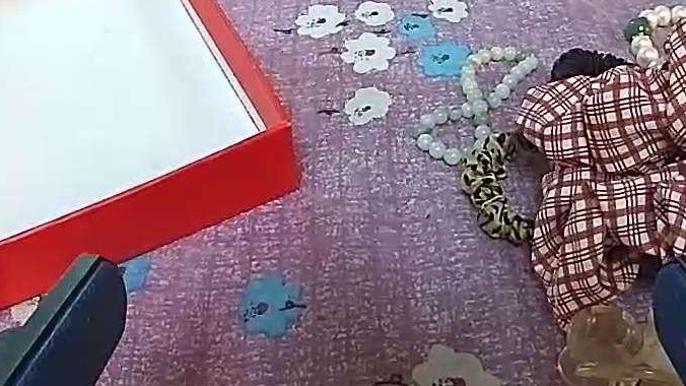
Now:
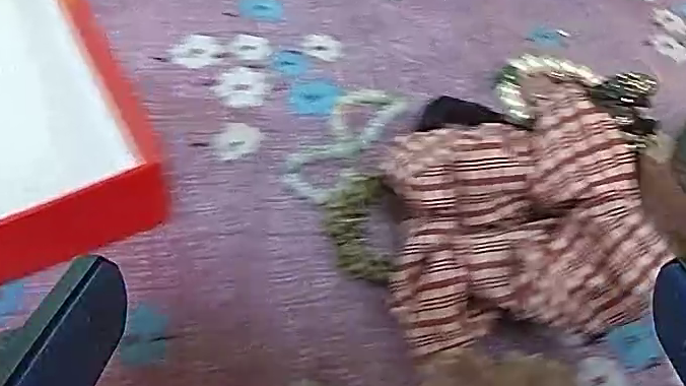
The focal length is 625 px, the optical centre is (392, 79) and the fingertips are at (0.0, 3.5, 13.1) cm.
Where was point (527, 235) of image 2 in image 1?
[666, 176]
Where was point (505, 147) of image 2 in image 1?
[637, 87]
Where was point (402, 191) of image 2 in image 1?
[536, 143]
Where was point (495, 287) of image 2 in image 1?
[636, 234]
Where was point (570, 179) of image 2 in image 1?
out of view
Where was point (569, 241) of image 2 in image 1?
out of view
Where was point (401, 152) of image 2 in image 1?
[533, 105]
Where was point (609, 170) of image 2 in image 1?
out of view
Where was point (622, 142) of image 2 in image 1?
out of view
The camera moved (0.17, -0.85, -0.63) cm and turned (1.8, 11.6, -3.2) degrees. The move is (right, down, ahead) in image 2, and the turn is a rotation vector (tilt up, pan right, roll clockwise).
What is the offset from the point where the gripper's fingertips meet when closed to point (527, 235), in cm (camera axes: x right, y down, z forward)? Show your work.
In image 1: (666, 176)
Lens distortion: too large to triangulate
Depth by eye ≈ 15.7 cm
Right of the camera ≈ 3.5 cm
Down from the camera ≈ 4.1 cm
Offset = (right, down, depth) - fingertips = (3.5, 4.1, 15.7) - (0.0, 3.5, 13.1) = (3.5, 0.6, 2.6) cm
Is that point where the fingertips would close? no
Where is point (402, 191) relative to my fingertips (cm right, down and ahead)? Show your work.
In image 1: (536, 143)
Lens distortion: small
With the camera's turn undone = (536, 143) rotated by (-1.8, -11.6, 3.2) degrees = (403, 165)
Parallax in y = 165 - 191 = -26 px
Pixels from centre = 165 - 79 = 86 px
Depth = (focal length · move down - pixels from centre · move ahead) / parallax = (625 · (-0.85) - 86 · (-0.63)) / (-26) = (-531.25 - (-54.18)) / (-26) = -477.07 / (-26) = 18.3 cm
Right of the camera = (x - centre x) · depth / focal length = (402 - 392) · 18.3 / 625 = 0.3 cm
Down from the camera = (y - centre y) · depth / focal length = (191 - 79) · 18.3 / 625 = 3.3 cm
Offset = (right, down, depth) - fingertips = (0.3, 3.3, 18.3) - (0.0, 3.5, 13.1) = (0.3, -0.2, 5.2) cm
Is that point where the fingertips would close? no
